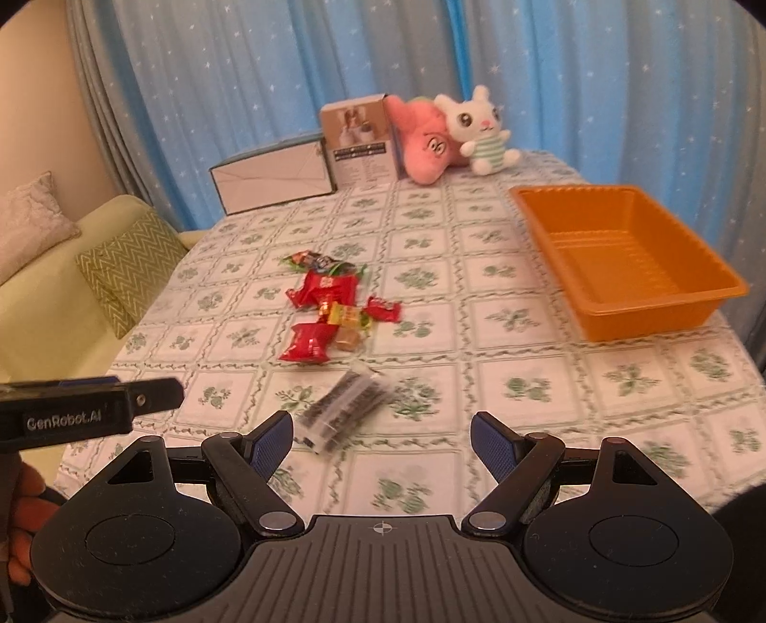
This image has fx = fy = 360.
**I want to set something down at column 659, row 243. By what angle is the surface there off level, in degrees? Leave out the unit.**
77

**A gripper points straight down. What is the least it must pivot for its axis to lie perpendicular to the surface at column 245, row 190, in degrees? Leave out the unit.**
86

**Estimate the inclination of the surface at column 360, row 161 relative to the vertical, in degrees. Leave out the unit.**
2

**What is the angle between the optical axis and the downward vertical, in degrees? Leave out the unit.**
51

